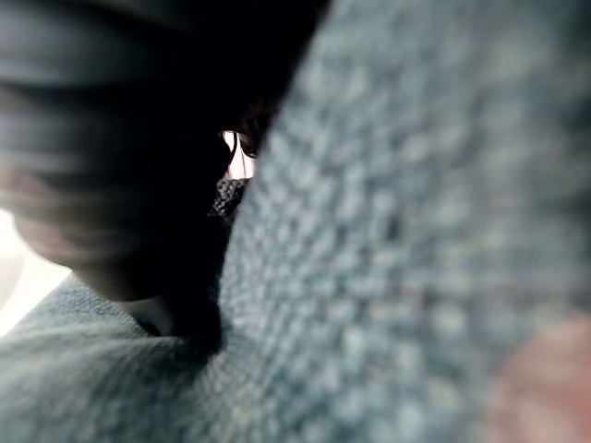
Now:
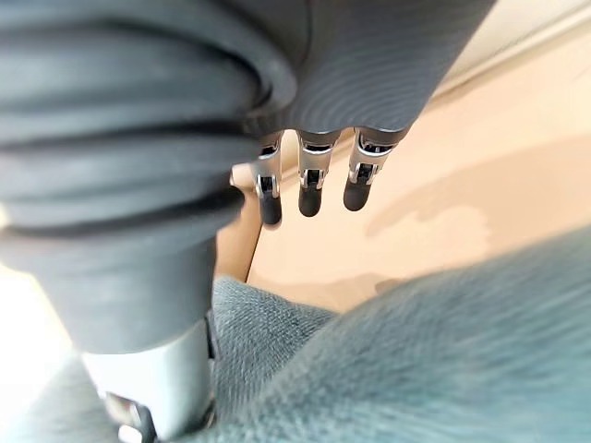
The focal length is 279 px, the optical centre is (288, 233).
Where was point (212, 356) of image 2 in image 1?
on the gripper
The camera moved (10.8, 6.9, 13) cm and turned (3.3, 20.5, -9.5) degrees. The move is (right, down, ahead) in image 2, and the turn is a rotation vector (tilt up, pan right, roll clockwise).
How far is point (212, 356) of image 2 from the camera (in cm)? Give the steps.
In image 1: it moves with the camera, so can't triangulate
Estimated depth ≈ 6.9 cm
